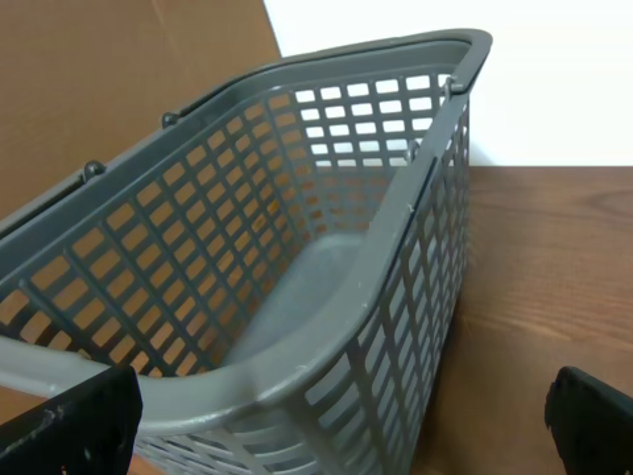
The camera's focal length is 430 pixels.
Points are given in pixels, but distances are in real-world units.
- the spot at pixel (566, 123) distance from the spot at pixel (613, 199): 13 centimetres
- excess range of the spot at pixel (613, 199) relative to the spot at pixel (107, 362): 19 centimetres
- depth reading for the spot at pixel (172, 218): 42 centimetres
- the spot at pixel (566, 123) distance from viewpoint: 60 centimetres
- the spot at pixel (574, 148) distance from lens: 62 centimetres
